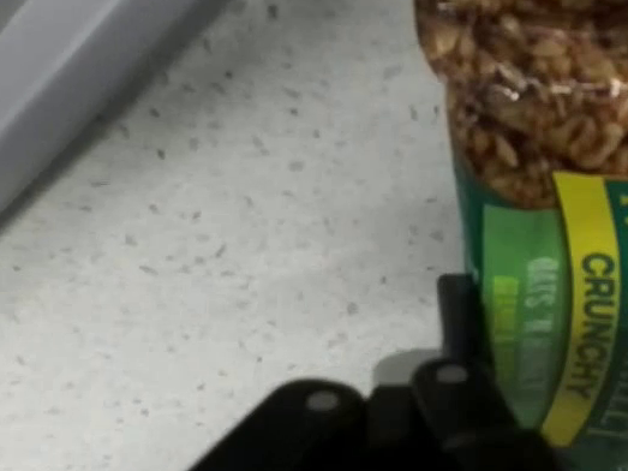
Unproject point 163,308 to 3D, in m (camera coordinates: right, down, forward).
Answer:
(-0.038, 0.019, 0.229)

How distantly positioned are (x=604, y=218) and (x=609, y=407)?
0.129 ft

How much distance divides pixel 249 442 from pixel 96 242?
116 millimetres

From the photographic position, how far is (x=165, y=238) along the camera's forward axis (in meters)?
0.21

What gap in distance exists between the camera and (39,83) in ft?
0.55

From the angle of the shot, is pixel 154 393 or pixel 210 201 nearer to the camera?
pixel 210 201

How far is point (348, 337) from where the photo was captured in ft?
0.75

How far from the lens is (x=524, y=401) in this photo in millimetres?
152

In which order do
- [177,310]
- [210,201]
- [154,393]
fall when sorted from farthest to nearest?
1. [154,393]
2. [177,310]
3. [210,201]

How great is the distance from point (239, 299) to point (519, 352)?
0.309ft

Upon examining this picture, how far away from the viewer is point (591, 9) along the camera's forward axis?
118mm

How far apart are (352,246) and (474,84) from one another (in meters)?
0.09

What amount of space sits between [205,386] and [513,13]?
0.518 ft

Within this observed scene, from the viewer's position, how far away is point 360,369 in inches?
9.34

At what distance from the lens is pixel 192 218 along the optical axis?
20.8 centimetres

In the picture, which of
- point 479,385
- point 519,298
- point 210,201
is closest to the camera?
point 479,385

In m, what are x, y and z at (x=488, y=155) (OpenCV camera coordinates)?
(0.027, -0.012, 0.132)

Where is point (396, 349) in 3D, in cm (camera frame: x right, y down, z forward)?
(2.2, 3.0, 23.0)

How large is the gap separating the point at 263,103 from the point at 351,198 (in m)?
0.03

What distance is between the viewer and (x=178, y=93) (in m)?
0.19

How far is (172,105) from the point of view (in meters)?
0.19

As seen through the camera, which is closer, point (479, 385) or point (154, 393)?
point (479, 385)
